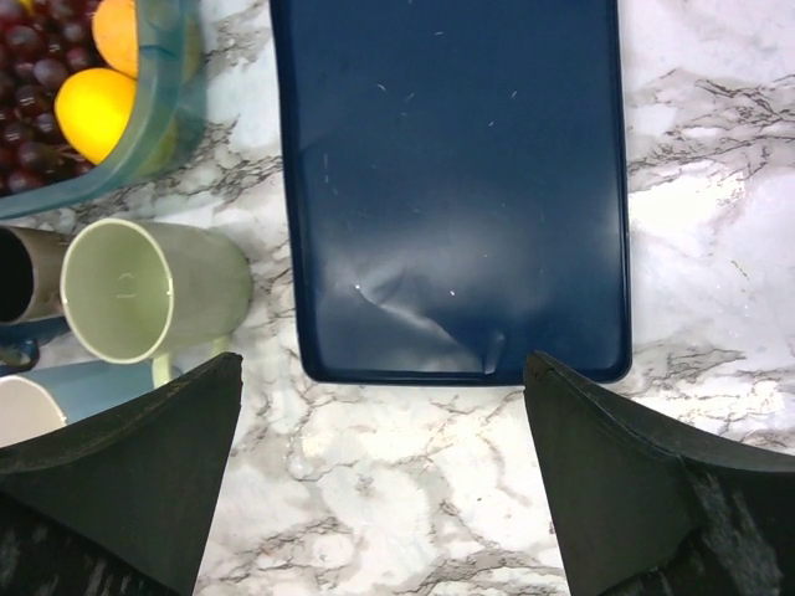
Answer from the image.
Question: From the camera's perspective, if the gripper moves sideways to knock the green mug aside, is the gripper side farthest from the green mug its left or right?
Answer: Right.

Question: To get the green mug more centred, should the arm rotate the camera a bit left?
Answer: Yes.

